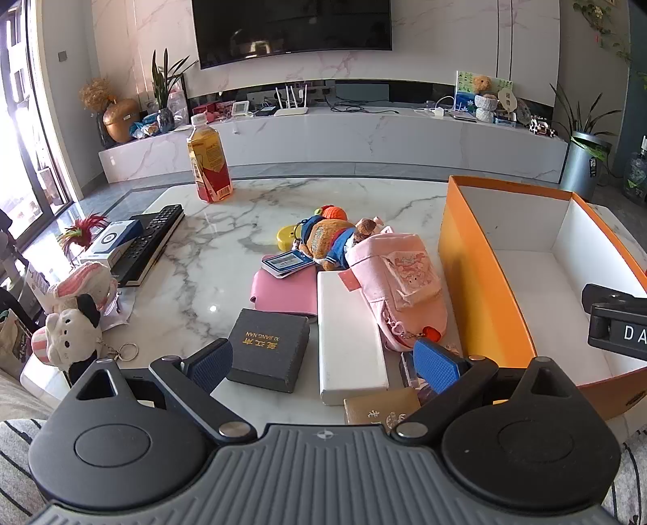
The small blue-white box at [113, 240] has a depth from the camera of 0.416 meters.
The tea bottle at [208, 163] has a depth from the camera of 0.517 meters.
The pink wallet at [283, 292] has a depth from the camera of 0.339 meters.
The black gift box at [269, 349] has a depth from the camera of 0.267 meters.
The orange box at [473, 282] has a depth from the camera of 0.263 meters.
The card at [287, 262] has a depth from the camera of 0.372 meters.
